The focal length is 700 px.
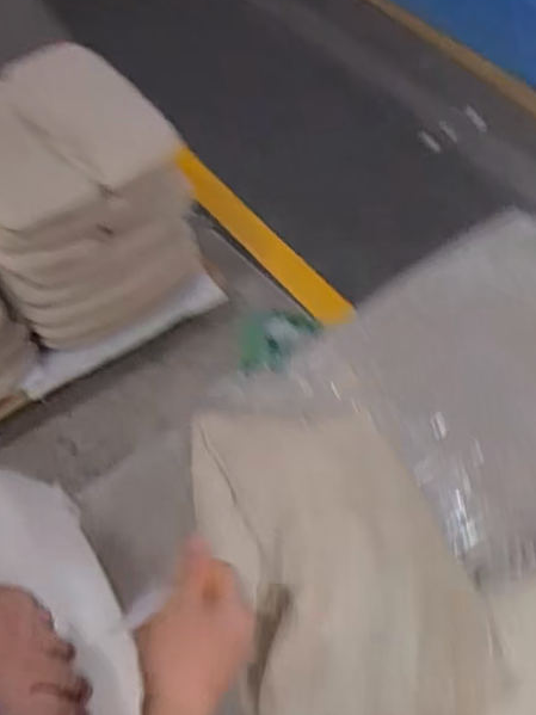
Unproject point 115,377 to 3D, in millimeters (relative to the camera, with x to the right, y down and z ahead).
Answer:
(-380, 50, 1713)

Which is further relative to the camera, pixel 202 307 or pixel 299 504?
pixel 202 307

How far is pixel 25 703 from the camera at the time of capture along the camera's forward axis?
1.510 feet

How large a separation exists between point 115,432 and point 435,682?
1.200 metres

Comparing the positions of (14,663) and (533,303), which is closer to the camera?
(14,663)

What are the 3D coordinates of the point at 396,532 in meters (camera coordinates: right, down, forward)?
(0.127, 0.173, 0.700)

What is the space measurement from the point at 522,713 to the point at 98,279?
47.34 inches

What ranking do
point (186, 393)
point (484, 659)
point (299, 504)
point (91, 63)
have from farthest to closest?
point (186, 393)
point (91, 63)
point (299, 504)
point (484, 659)

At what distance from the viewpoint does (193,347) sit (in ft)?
5.804

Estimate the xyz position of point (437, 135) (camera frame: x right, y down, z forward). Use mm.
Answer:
(617, -812, 2589)

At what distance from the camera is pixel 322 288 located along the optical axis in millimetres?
2022

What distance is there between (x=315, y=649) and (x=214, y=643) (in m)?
0.184

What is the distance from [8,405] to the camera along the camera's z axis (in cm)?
151.4

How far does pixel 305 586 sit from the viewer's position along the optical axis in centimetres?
66.7

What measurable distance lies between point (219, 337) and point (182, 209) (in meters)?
0.352

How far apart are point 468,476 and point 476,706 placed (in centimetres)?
28.4

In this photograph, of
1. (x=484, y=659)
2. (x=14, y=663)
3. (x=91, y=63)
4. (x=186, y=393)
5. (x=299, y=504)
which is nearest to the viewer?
(x=14, y=663)

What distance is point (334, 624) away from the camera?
0.647m

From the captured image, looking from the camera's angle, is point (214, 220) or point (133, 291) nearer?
point (133, 291)

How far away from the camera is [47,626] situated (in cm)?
50.3

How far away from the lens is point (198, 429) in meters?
0.751

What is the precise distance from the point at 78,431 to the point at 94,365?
165mm

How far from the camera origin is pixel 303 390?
0.883 m
